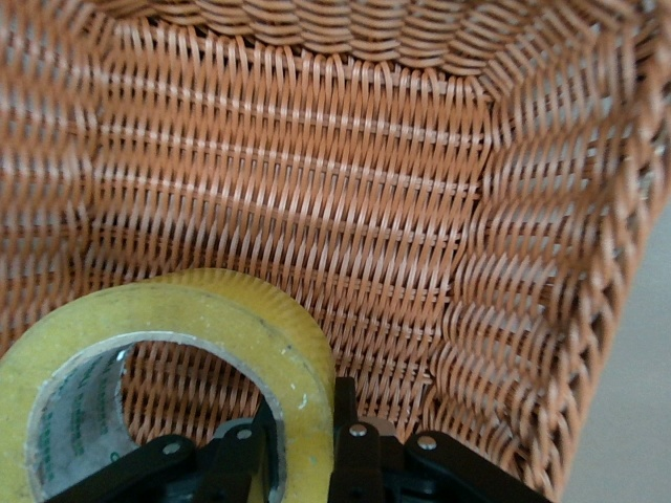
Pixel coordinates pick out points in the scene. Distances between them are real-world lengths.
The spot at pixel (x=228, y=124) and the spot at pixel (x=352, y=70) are 6.2 cm apart.
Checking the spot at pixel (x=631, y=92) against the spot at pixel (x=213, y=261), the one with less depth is the spot at pixel (x=631, y=92).
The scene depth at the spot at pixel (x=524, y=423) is 13.7 cm.
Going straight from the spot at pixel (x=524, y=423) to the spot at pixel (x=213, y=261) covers 14.7 cm.
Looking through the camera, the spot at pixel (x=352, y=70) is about 18.0 cm away.
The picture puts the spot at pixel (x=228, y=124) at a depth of 18.8 cm.
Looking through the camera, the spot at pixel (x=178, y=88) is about 18.4 cm away.
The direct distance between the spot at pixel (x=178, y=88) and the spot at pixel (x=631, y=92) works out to 17.6 cm.
